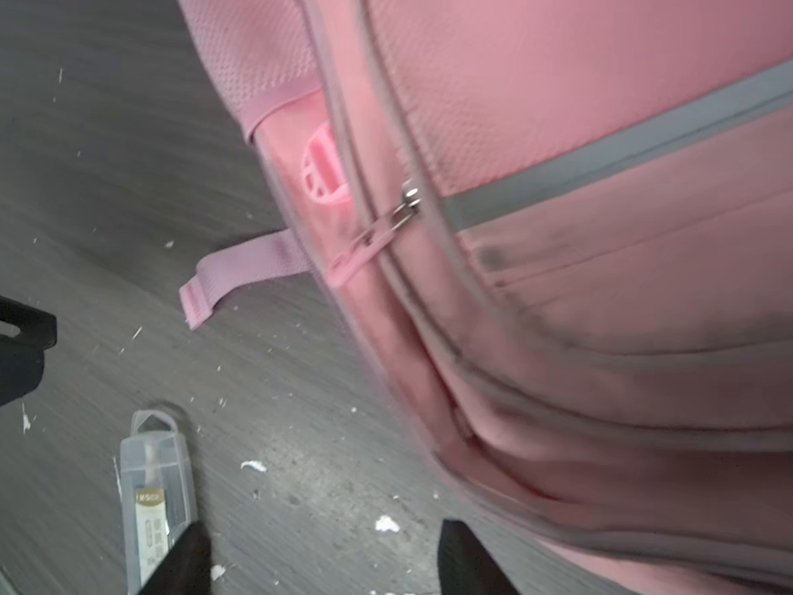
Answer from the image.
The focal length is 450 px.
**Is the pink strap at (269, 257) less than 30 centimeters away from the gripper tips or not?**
yes

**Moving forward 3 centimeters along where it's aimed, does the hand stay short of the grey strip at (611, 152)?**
yes

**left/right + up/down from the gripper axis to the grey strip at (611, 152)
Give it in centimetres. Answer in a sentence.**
Go 7.2 centimeters right and 6.5 centimeters up.

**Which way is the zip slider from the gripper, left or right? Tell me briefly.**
Right.

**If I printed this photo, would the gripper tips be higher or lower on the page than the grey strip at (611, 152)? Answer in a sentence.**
The gripper tips are lower in the photo.

